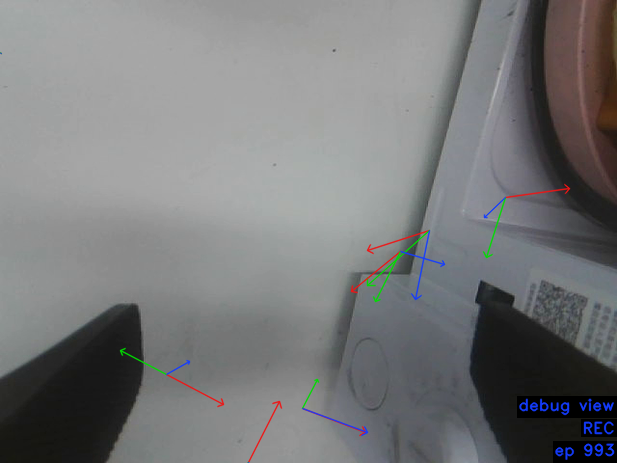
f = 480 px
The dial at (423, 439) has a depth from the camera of 20 centimeters.
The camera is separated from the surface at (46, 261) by 23 centimeters.
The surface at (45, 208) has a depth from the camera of 22 centimeters.
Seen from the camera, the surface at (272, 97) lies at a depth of 26 centimeters.
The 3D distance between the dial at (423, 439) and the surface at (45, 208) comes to 20 centimeters.
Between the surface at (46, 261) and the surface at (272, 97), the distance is 14 centimeters.
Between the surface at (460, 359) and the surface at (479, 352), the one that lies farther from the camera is the surface at (460, 359).
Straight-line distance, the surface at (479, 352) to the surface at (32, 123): 20 centimeters.
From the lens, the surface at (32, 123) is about 22 centimeters away.
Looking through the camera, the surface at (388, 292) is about 26 centimeters away.
